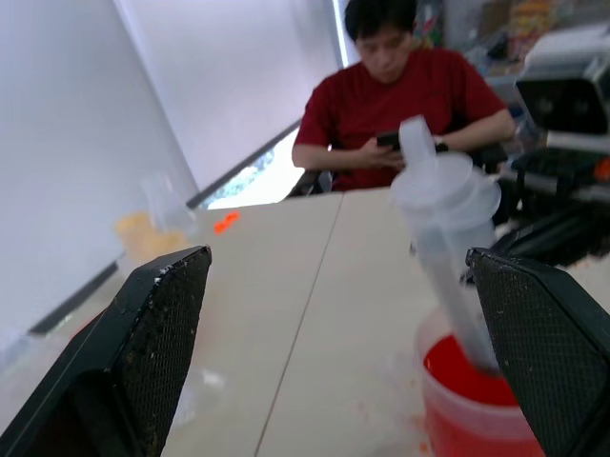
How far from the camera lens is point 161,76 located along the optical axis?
0.932 metres

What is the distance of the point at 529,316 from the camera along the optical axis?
7.6 centimetres

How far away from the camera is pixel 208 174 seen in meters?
1.069

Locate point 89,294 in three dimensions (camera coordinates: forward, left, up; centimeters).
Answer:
(70.7, 41.1, -12.1)

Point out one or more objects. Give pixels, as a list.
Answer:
- seated person (396,106)

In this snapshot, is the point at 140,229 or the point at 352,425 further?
the point at 140,229

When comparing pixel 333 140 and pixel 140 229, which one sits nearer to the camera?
pixel 140 229

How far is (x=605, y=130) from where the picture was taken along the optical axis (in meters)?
0.177

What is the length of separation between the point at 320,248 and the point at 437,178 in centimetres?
40.7

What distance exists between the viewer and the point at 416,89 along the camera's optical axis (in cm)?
107.0

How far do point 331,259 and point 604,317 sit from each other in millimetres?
474

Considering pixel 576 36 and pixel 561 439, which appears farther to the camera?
pixel 576 36

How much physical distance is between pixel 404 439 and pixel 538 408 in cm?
25.9

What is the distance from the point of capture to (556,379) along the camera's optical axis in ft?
0.226

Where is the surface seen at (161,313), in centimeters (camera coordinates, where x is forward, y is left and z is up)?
(7.1, 2.7, -1.6)

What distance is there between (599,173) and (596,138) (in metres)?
0.020

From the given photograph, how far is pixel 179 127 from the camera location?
982mm

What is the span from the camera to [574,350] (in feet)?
0.210
